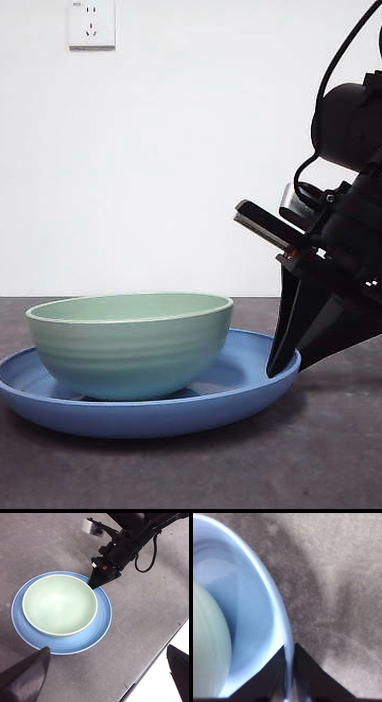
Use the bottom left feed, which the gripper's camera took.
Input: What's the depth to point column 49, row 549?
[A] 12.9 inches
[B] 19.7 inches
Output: [B]
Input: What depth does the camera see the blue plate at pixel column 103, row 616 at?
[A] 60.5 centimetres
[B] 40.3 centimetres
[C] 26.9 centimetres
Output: [B]
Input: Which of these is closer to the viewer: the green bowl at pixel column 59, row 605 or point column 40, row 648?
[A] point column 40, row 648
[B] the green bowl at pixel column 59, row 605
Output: [A]
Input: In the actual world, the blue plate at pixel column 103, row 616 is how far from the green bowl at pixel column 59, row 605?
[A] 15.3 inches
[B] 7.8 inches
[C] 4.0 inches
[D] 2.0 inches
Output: [C]
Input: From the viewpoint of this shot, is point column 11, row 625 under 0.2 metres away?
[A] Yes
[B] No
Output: [B]
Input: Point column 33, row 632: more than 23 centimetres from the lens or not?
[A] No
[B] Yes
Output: [B]
